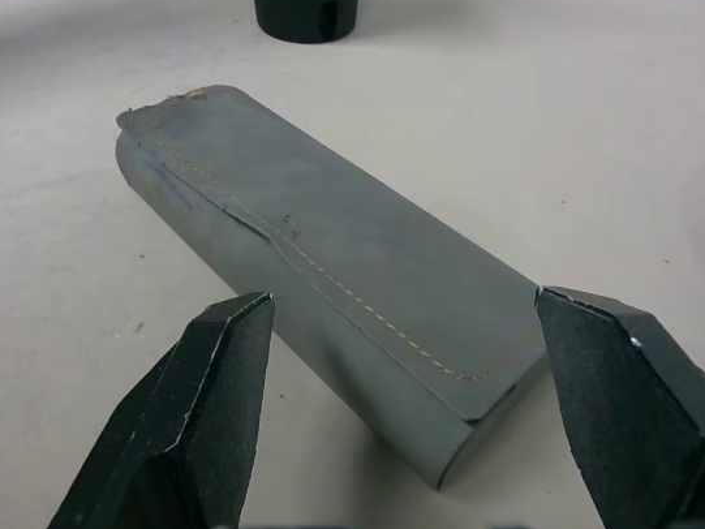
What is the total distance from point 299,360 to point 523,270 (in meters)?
0.074

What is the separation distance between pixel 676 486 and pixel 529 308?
0.054 meters

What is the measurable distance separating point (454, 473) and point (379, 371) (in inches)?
1.21

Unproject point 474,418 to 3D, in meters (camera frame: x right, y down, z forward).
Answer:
(0.021, 0.027, 0.090)

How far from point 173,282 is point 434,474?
0.300ft

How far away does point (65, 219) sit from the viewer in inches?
6.47

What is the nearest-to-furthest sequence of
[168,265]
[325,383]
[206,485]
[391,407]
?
[206,485], [391,407], [325,383], [168,265]

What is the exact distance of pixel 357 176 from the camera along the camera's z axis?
0.495 feet

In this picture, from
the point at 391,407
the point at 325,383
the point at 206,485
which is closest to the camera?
the point at 206,485

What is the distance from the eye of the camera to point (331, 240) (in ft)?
0.423

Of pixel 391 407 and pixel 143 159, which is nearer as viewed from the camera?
pixel 391 407

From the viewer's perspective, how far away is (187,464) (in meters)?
0.061

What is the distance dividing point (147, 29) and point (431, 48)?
0.142 m

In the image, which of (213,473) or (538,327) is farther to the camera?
(538,327)

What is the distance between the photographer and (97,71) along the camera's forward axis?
0.225m

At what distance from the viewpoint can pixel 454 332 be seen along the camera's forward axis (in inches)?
4.26

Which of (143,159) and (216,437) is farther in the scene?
(143,159)

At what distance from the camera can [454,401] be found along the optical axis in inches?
3.70

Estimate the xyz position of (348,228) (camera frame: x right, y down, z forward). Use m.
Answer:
(-0.001, -0.009, 0.133)

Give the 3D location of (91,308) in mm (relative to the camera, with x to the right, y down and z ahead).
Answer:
(-71, 12, 141)

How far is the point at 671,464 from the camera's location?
0.209 ft

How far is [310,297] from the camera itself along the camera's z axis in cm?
11.7

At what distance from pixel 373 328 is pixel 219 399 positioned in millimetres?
44
